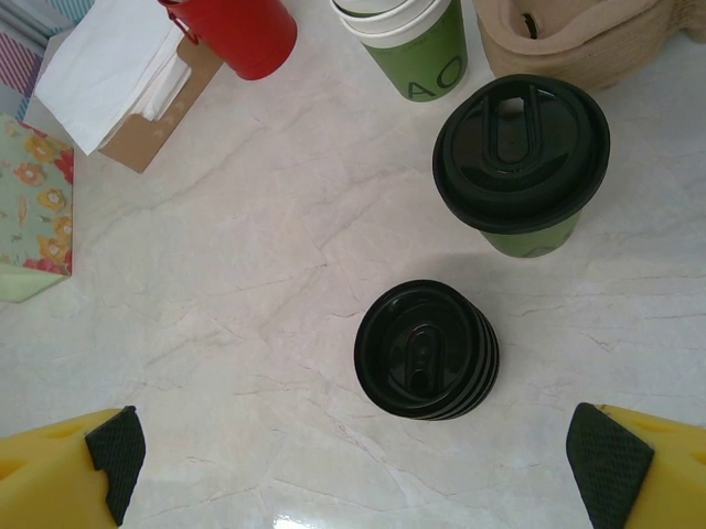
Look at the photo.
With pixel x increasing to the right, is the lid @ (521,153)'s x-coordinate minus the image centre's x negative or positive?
Positive
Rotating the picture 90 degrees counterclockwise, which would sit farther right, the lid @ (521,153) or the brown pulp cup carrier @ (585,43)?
The lid
